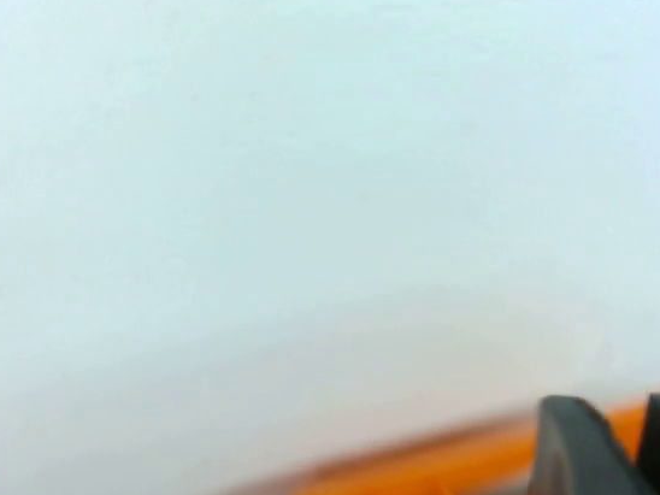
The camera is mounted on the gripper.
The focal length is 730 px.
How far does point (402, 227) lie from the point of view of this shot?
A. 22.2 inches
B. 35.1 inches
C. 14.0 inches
C. 14.0 inches
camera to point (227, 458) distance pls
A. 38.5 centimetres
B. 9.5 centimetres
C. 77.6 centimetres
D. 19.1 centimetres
A. 38.5 centimetres
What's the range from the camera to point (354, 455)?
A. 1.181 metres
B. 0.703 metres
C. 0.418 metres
C. 0.418 metres
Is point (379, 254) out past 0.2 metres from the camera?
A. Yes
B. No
A. Yes
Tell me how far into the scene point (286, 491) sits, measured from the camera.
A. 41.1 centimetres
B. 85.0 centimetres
A. 41.1 centimetres
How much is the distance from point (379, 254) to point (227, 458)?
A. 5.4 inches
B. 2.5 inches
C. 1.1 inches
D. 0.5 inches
A. 5.4 inches
